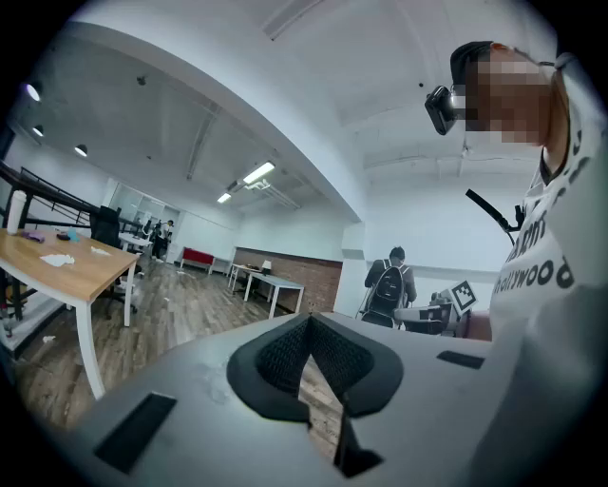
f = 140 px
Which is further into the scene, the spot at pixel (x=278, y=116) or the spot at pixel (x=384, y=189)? spot at pixel (x=384, y=189)
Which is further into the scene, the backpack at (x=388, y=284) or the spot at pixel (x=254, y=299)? spot at pixel (x=254, y=299)
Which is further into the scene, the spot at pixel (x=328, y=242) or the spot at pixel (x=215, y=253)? spot at pixel (x=215, y=253)
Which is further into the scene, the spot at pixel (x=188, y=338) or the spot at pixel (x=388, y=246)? spot at pixel (x=388, y=246)
